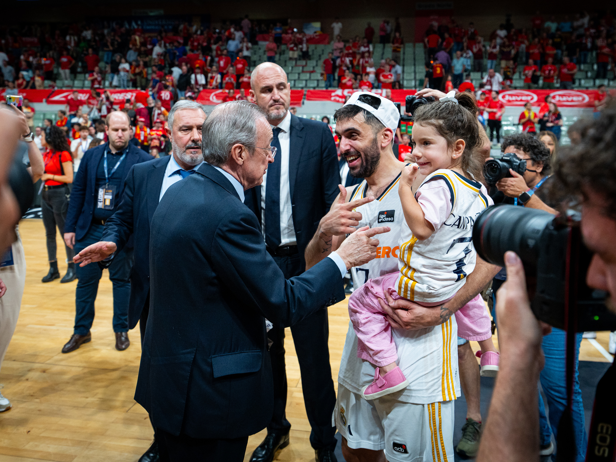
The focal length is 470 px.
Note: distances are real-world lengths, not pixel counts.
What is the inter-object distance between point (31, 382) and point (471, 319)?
300 centimetres

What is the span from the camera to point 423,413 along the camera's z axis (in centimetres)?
168

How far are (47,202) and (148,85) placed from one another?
42.7ft

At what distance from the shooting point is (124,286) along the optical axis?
3993 mm

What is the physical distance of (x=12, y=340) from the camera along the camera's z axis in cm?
406

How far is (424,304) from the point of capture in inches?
66.4

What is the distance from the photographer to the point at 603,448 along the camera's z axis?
2.88 ft

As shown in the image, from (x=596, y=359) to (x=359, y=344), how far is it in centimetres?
283

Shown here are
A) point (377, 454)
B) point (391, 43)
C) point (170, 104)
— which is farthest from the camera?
point (391, 43)

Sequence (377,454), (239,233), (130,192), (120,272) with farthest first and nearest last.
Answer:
(120,272)
(130,192)
(377,454)
(239,233)

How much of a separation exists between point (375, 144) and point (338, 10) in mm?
20672

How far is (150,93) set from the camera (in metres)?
14.9

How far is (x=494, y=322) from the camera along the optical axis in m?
3.00

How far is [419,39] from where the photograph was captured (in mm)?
19479

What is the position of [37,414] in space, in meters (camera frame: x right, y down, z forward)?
(-1.67, 1.13, 2.93)

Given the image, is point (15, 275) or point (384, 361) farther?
point (15, 275)

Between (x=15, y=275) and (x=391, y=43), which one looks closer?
(x=15, y=275)

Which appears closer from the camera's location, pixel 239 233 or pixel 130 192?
pixel 239 233

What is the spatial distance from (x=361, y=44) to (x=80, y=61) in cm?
1175

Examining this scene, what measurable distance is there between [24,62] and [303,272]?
20415 millimetres

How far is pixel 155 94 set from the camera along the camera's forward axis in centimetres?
1509

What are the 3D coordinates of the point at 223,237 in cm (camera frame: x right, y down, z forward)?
(-26, 2, 145)

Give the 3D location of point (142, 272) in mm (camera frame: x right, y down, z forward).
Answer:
(-865, 217, 2480)
